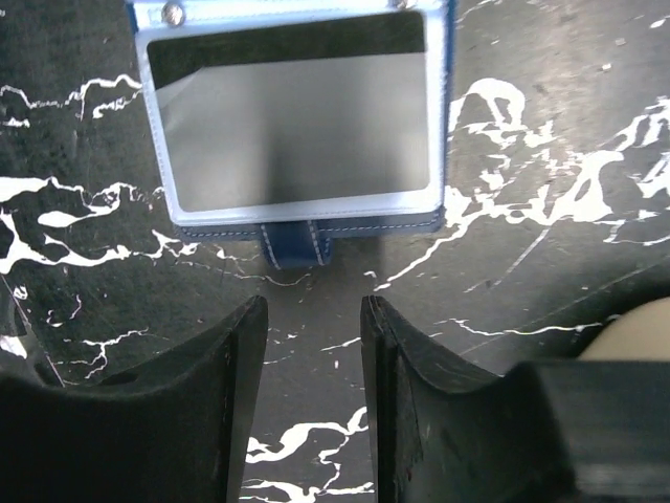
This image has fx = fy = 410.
<question>Say how much deeper the spot at 99,174 sits than the spot at 517,401. A rough figure will do.</question>
<answer>approximately 12 cm</answer>
<question>Please tell me the depth of the spot at 559,44 as seen from the camera. A rough figure will do.</question>
<answer>approximately 13 cm</answer>
<question>Estimate how far from the lens the spot at 355,156 is. A rough figure will do.</question>
<answer>approximately 13 cm</answer>
<question>How far back from the lens is the spot at 421,34? A rough figure will do.</question>
<answer>approximately 12 cm</answer>
<question>At what distance from the camera does the spot at 2,366 appear? A rough figure will do.</question>
<answer>approximately 20 cm</answer>
<question>In this image, is the spot at 196,74 over 20 cm away from the camera?</question>
<answer>no</answer>
<question>How far are the spot at 517,401 and the spot at 99,174 from each other? A rough figure will do.</question>
<answer>approximately 16 cm</answer>
